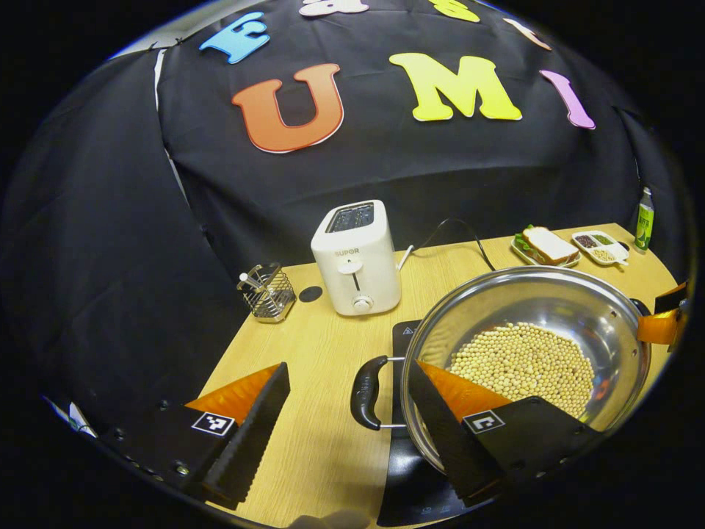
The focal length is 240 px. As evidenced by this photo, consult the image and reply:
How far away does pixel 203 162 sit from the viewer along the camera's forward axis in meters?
0.537

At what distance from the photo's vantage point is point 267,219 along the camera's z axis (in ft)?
2.132

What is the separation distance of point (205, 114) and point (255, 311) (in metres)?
0.674

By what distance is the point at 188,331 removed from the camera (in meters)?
0.553

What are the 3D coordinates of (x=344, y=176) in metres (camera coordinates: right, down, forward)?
(-0.022, -0.266, 0.586)

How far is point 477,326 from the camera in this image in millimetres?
243

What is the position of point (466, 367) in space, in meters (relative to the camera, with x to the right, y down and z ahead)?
(0.128, 0.130, 0.217)

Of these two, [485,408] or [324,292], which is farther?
[324,292]

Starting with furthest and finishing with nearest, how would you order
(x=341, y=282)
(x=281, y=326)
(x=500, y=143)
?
1. (x=500, y=143)
2. (x=281, y=326)
3. (x=341, y=282)

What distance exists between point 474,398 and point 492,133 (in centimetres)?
72.7

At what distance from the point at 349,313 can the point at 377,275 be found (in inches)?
3.96

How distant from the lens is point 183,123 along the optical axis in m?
0.456

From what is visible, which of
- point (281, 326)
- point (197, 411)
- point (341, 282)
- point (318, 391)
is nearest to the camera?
point (197, 411)

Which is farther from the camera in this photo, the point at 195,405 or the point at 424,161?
the point at 424,161

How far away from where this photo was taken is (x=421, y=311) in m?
0.399

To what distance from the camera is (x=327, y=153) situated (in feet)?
1.822

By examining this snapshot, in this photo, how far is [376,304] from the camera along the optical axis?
39.6cm

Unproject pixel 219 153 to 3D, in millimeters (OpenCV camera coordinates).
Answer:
(-388, -371, 532)

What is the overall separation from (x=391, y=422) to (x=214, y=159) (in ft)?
2.602

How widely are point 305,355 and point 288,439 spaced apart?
0.166 metres

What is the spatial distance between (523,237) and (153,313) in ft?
3.251

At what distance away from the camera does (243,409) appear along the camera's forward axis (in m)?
0.079

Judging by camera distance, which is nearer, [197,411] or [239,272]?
[197,411]
